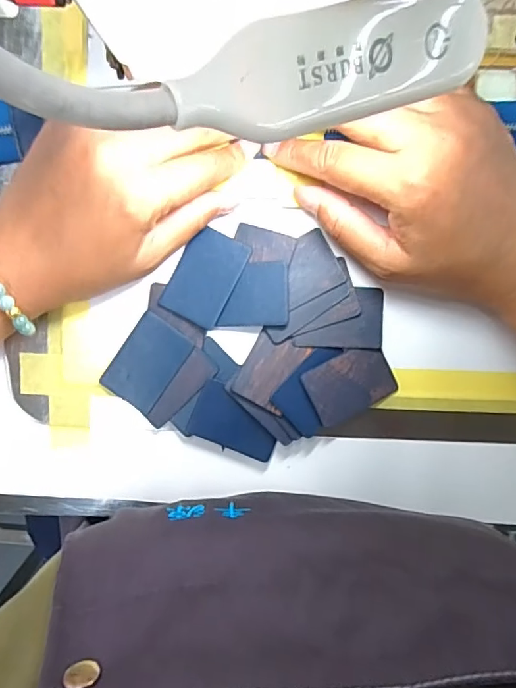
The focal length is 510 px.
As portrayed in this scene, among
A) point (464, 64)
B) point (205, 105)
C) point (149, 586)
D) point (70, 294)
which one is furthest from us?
point (70, 294)

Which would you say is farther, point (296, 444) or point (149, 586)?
point (296, 444)

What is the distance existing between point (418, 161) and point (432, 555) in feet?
0.559

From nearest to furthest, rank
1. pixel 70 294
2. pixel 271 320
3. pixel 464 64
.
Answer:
pixel 464 64 → pixel 70 294 → pixel 271 320

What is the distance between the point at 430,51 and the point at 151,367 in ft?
0.655

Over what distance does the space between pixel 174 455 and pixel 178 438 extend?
0.010 metres

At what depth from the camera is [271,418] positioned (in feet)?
0.955

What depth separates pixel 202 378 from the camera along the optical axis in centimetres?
29.0

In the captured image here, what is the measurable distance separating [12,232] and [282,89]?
0.160 metres

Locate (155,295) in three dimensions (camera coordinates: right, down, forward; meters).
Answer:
(-0.059, -0.028, 0.290)

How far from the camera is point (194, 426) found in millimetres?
296

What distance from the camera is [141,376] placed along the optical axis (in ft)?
0.947

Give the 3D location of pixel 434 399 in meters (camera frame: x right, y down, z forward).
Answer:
(0.103, 0.033, 0.306)

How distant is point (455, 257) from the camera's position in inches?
10.04

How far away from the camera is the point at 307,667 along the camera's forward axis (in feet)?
0.547

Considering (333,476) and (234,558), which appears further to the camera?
(333,476)

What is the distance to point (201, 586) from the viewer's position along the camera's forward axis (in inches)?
7.55

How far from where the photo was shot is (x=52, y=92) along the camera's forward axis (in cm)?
10.2

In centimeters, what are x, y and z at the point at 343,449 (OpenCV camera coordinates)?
(5.1, 6.4, 30.7)

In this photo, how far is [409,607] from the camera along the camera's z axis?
0.615 feet

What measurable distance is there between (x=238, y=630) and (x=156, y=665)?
3.1 cm

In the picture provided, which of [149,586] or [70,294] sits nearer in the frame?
[149,586]

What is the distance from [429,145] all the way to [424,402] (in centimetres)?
14.4
